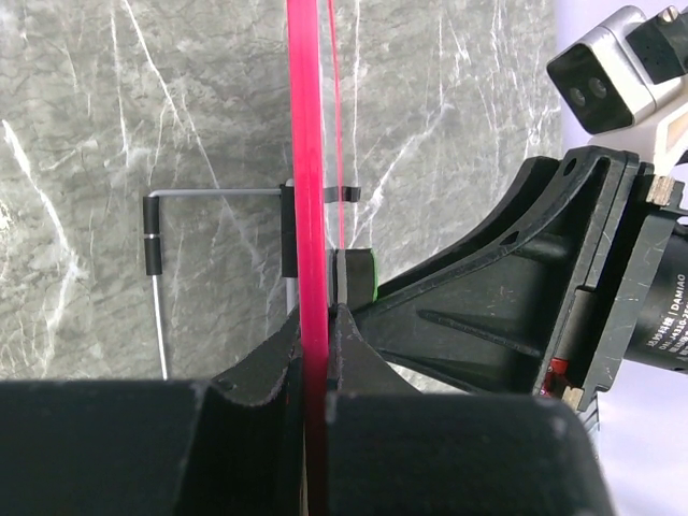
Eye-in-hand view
depth of point (119, 234)
Report lengths in mm. 288mm.
depth of point (430, 119)
Report lengths in mm. 451mm.
depth of point (67, 344)
Report lengths in mm. 276mm.
depth of point (234, 96)
Report lengths in mm. 326mm.
